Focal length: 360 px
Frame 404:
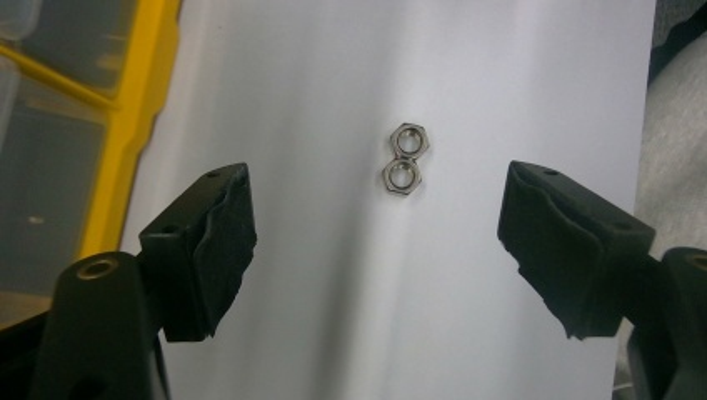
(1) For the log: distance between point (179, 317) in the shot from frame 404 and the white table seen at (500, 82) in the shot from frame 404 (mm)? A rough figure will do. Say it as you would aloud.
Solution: two hundred twenty millimetres
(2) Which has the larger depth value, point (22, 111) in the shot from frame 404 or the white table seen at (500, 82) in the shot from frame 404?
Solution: the white table seen at (500, 82) in the shot from frame 404
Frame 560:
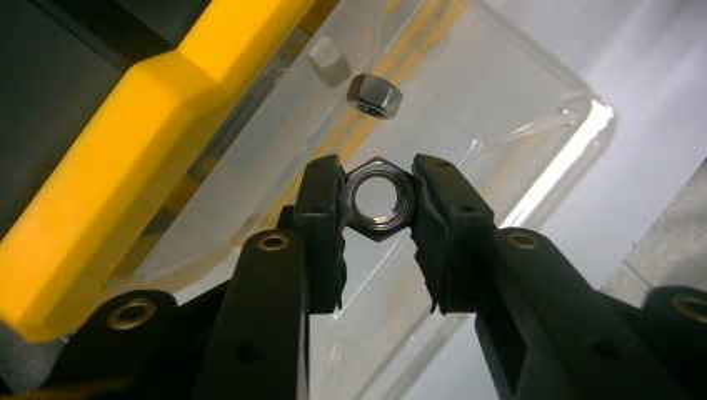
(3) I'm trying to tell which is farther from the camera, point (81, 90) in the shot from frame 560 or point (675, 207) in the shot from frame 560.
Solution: point (675, 207) in the shot from frame 560
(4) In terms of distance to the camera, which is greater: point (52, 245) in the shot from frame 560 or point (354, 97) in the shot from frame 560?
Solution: point (354, 97) in the shot from frame 560
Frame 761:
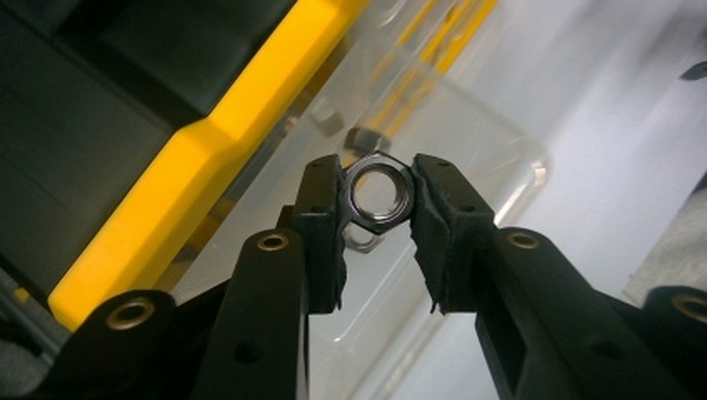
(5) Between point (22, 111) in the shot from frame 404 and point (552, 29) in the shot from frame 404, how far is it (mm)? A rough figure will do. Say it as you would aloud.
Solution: two hundred eighty-six millimetres
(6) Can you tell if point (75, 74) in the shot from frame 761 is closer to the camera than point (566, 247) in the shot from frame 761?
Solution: yes
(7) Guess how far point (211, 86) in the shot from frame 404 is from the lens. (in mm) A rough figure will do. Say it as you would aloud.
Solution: two hundred thirty-three millimetres
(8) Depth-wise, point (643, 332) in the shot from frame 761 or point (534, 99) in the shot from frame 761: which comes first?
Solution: point (643, 332) in the shot from frame 761
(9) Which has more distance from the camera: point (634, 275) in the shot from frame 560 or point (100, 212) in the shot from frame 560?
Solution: point (634, 275) in the shot from frame 560
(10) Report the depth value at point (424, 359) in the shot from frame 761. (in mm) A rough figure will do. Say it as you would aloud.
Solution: three hundred ninety-eight millimetres
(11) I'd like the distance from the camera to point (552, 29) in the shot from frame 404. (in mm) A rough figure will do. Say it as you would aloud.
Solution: two hundred twenty-six millimetres
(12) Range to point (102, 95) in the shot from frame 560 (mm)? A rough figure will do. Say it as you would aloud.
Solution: seventy-seven millimetres
